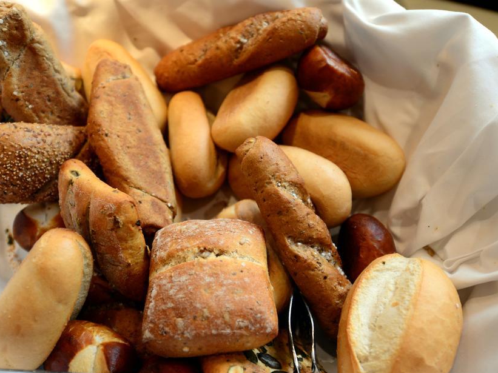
**I need the length of the elongated baguette roll @ (x=296, y=230). No need to be exact.**
142 millimetres

**Estimate the square rustic bread roll @ (x=208, y=290)'s real width, not how big it looks in the image. No need to be exact.**
82 millimetres

**In this picture, how far from the camera is the elongated baguette roll @ (x=296, y=230)? No need to be exact.**
421 millimetres

**please estimate depth for the crusty white roll @ (x=34, y=304)
No need to be exact.**
376 millimetres

